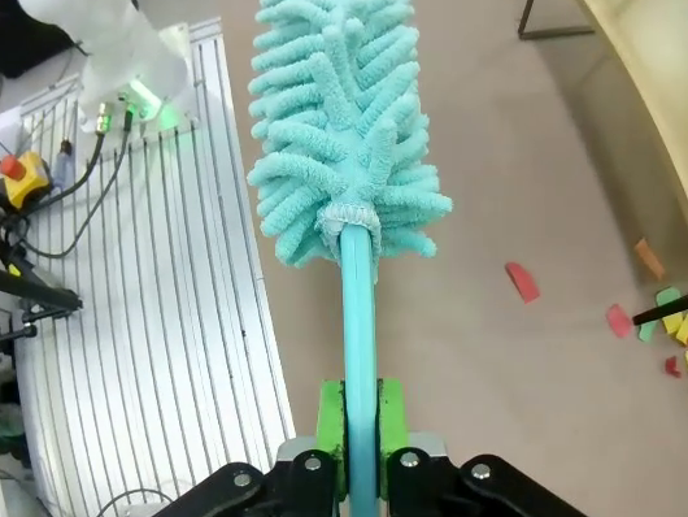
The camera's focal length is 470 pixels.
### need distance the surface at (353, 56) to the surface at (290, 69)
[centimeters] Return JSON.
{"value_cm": 2.3}

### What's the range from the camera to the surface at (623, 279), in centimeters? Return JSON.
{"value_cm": 47.2}

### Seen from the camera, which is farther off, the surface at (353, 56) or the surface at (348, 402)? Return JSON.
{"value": "surface at (353, 56)"}

